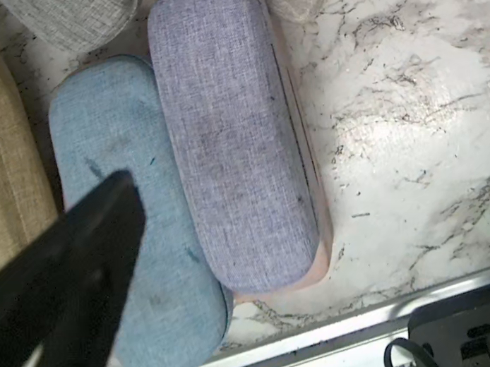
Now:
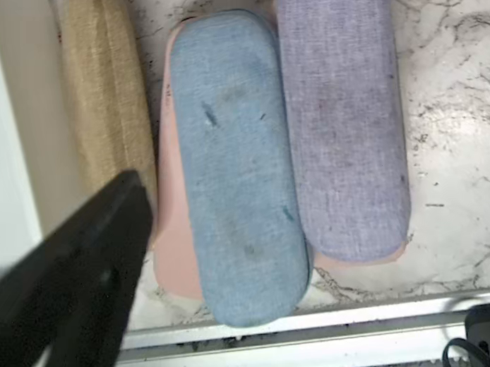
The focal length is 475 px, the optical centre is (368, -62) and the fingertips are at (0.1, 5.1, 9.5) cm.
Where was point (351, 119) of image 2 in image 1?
[236, 149]
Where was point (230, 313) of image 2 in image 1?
out of view
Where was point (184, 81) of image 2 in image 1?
[65, 139]
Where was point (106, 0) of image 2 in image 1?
out of view
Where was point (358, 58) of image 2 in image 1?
[233, 85]
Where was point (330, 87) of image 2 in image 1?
[210, 120]
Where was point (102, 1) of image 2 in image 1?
out of view
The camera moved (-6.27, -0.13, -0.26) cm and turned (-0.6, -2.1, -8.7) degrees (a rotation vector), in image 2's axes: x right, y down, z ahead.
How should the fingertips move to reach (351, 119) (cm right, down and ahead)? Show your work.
In image 1: (236, 149)
Lens distortion: small
With the camera's turn undone = (236, 149) rotated by (0.6, 2.1, 8.7) degrees = (226, 120)
Parallax in x = 226 - 351 = -125 px
Pixels from centre = 226 - 368 = -142 px
Depth = (focal length * move right - pixels from centre * move ahead) / parallax = (475 * (-6.27) - (-142) * (-0.26)) / (-125) = (-2978.25 - 36.92) / (-125) = -3015.17 / (-125) = 24.1 cm
Right of the camera ≈ -0.9 cm
Down from the camera ≈ 8.6 cm
Offset = (right, down, depth) - fingertips = (-0.9, 8.6, 24.1) - (0.1, 5.1, 9.5) = (-1.0, 3.5, 14.6) cm
Would the fingertips close on that exact spot? no
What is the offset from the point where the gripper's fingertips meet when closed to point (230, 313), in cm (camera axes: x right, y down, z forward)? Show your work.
In image 1: out of view, so can't triangulate
Estimated depth ≈ 25.8 cm
Right of the camera ≈ -7.5 cm
Down from the camera ≈ 19.1 cm
Offset = (right, down, depth) - fingertips = (-7.5, 19.1, 25.8) - (0.1, 5.1, 9.5) = (-7.6, 14.0, 16.3) cm
Would the fingertips close on that exact spot? no
